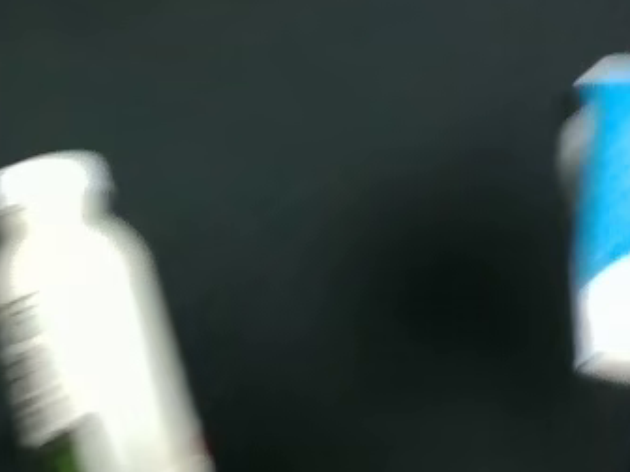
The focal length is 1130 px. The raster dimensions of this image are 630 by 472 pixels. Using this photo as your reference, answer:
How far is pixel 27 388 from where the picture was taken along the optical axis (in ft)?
1.375

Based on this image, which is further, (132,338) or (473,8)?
(473,8)

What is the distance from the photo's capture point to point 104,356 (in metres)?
0.417

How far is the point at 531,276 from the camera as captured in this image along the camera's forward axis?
0.625 metres

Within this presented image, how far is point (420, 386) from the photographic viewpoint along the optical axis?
55.5 centimetres

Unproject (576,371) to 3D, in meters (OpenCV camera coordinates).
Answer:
(0.140, 0.073, 0.620)

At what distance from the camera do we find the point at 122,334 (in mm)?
428

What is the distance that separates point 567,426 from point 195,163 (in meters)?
0.239

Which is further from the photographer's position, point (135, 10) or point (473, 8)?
point (473, 8)

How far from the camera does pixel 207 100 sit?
54.0cm

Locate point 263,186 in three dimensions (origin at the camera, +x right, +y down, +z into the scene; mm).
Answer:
(-24, -24, 539)

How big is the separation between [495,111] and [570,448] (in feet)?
0.621

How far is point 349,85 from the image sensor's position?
1.935ft

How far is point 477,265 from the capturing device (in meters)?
0.603

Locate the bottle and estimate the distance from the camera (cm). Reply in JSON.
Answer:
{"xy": [90, 358], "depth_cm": 41.5}

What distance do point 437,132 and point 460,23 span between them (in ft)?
0.252

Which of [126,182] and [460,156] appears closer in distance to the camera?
[126,182]

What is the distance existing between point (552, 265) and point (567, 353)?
49 mm
